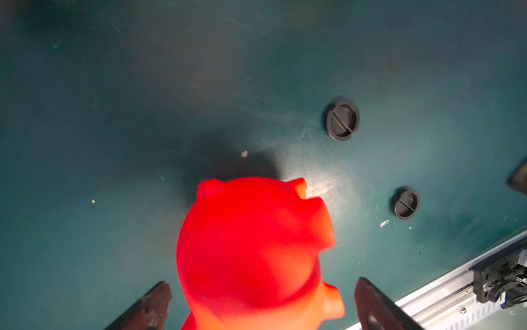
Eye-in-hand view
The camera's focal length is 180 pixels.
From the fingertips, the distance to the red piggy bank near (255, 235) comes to 1.8cm.
